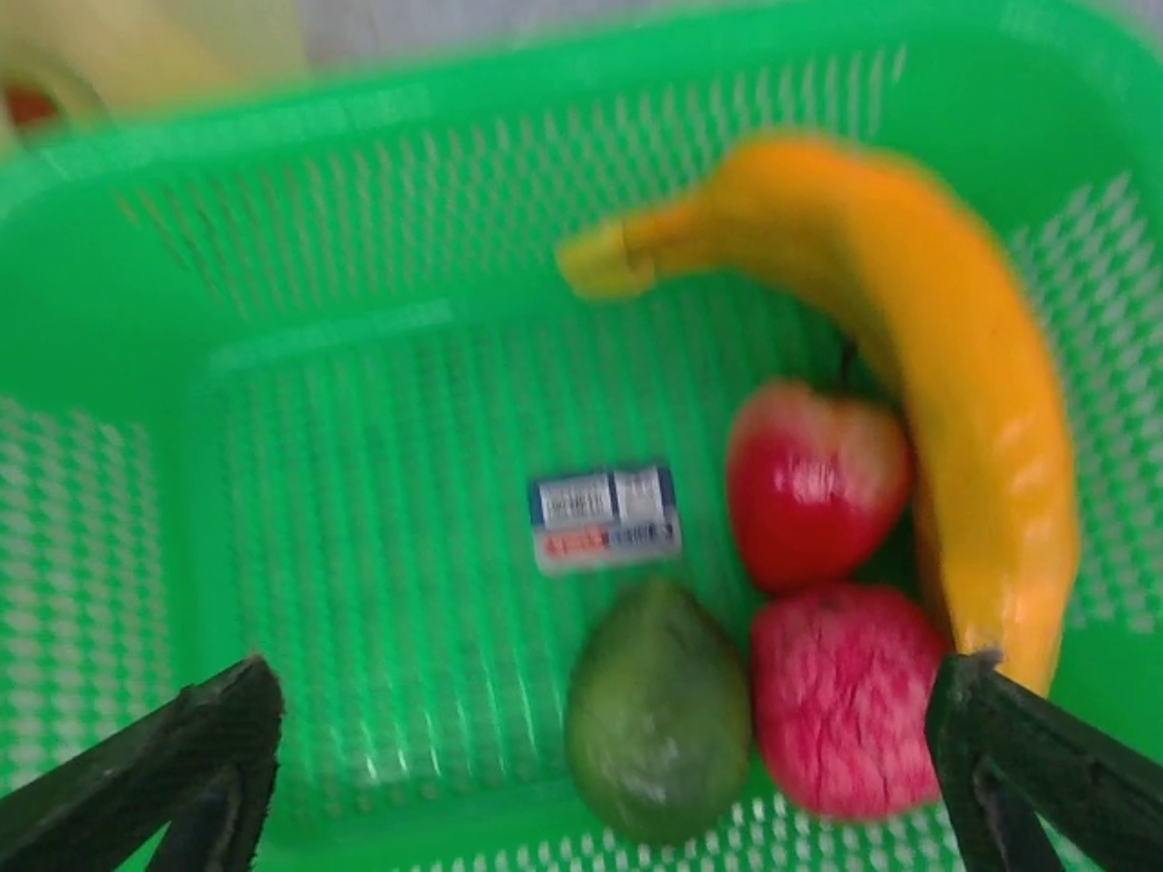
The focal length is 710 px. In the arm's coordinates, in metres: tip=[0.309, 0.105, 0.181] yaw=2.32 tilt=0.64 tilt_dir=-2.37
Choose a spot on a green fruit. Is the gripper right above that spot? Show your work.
Green fruit: pixel (658, 711)
Going straight down, the gripper lands at: (609, 624)
Offset right in the image ≈ 0.014 m
Offset up in the image ≈ -0.024 m
Image right, in the arm's axes = (cos(yaw), sin(yaw)) = (cos(2.32), sin(2.32)) = (-0.681, 0.732)
Image up, in the arm's axes = (-sin(yaw), cos(yaw)) = (-0.732, -0.681)
Move = offset right × image right + offset up × image up = 0.014 × (-0.681, 0.732) + (-0.024) × (-0.732, -0.681) = (0.008, 0.027) m
Target = tip + move = (0.309, 0.105) + (0.008, 0.027) = (0.317, 0.132) m
Distance to move = √(0.008² + 0.027²) = 0.028 m
Lined up (within 0.02 m)? 0.028 ≥ 0.02, so no
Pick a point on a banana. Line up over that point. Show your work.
Banana: pixel (909, 309)
Going straight down, the gripper lands at: (609, 624)
Offset right in the image ≈ 0.078 m
Offset up in the image ≈ 0.082 m
Image right, in the arm's axes = (cos(yaw), sin(yaw)) = (cos(2.32), sin(2.32)) = (-0.681, 0.732)
Image up, in the arm's axes = (-sin(yaw), cos(yaw)) = (-0.732, -0.681)
Move = offset right × image right + offset up × image up = 0.078 × (-0.681, 0.732) + 0.082 × (-0.732, -0.681) = (-0.113, 0.001) m
Target = tip + move = (0.309, 0.105) + (-0.113, 0.001) = (0.196, 0.106) m
Distance to move = √((-0.113)² + 0.001²) = 0.113 m
Lined up to begin with (within 0.02 m)? 0.113 ≥ 0.02, so no
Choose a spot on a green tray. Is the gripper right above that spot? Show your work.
Green tray: pixel (366, 456)
Going straight down, the gripper lands at: (609, 624)
Offset right in the image ≈ -0.094 m
Offset up in the image ≈ 0.060 m
Image right, in the arm's axes = (cos(yaw), sin(yaw)) = (cos(2.32), sin(2.32)) = (-0.681, 0.732)
Image up, in the arm's axes = (-sin(yaw), cos(yaw)) = (-0.732, -0.681)
Move = offset right × image right + offset up × image up = -0.094 × (-0.681, 0.732) + 0.060 × (-0.732, -0.681) = (0.020, -0.110) m
Target = tip + move = (0.309, 0.105) + (0.020, -0.110) = (0.329, -0.005) m
Distance to move = √(0.020² + (-0.110)²) = 0.112 m
Lined up (within 0.02 m)? 0.112 ≥ 0.02, so no
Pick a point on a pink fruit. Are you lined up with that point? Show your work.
Pink fruit: pixel (845, 698)
Going straight down, the gripper lands at: (609, 624)
Offset right in the image ≈ 0.066 m
Offset up in the image ≈ -0.019 m
Image right, in the arm's axes = (cos(yaw), sin(yaw)) = (cos(2.32), sin(2.32)) = (-0.681, 0.732)
Image up, in the arm's axes = (-sin(yaw), cos(yaw)) = (-0.732, -0.681)
Move = offset right × image right + offset up × image up = 0.066 × (-0.681, 0.732) + (-0.019) × (-0.732, -0.681) = (-0.031, 0.061) m
Target = tip + move = (0.309, 0.105) + (-0.031, 0.061) = (0.278, 0.166) m
Distance to move = √((-0.031)² + 0.061²) = 0.068 m
Lined up (within 0.02 m)? 0.068 ≥ 0.02, so no
